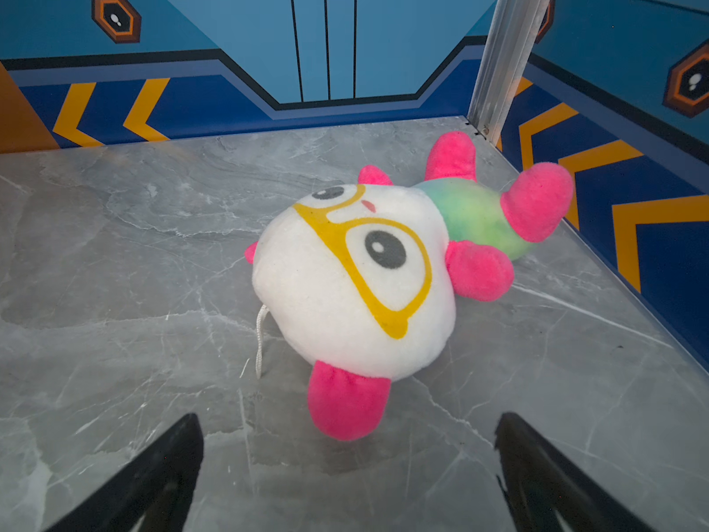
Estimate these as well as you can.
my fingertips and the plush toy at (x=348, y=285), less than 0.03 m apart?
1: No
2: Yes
1

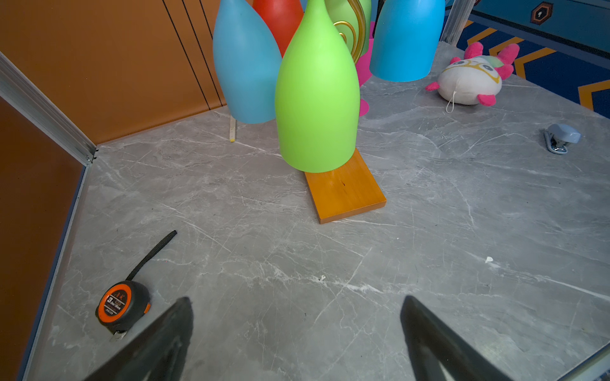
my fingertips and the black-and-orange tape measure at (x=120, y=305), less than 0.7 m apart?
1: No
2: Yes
2

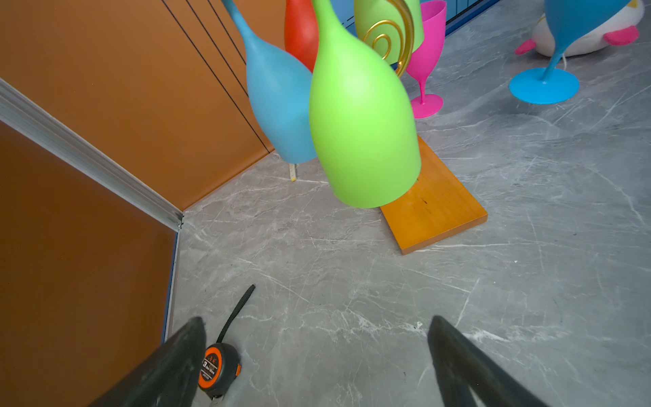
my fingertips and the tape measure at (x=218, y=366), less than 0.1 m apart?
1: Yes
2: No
2

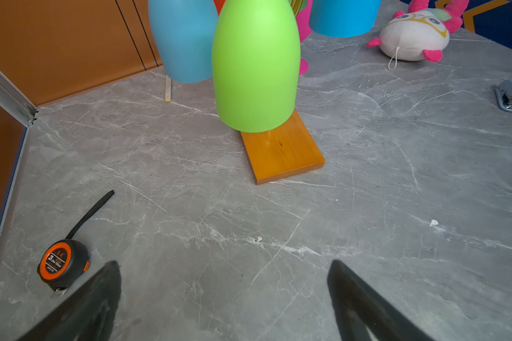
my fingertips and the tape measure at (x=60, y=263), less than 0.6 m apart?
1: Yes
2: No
1

